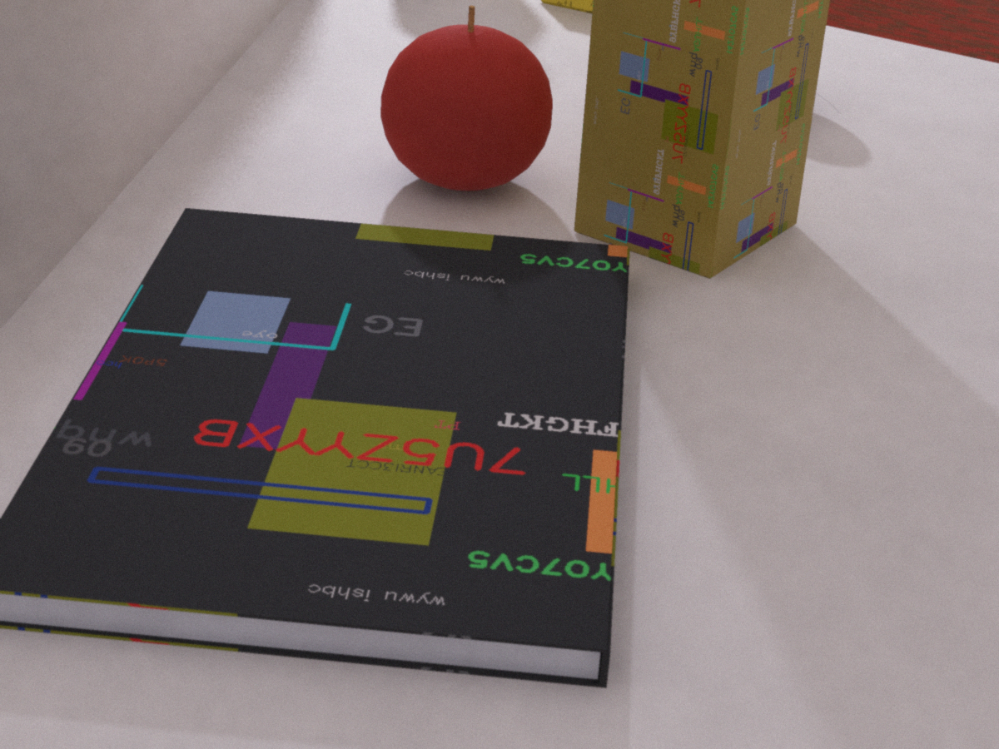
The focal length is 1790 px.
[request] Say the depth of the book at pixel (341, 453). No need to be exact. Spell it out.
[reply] Fifty-three centimetres
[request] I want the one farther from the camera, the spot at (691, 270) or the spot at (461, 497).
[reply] The spot at (691, 270)
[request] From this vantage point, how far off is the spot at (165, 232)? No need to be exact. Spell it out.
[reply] Sixty-eight centimetres
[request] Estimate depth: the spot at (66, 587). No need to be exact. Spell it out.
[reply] Forty-six centimetres
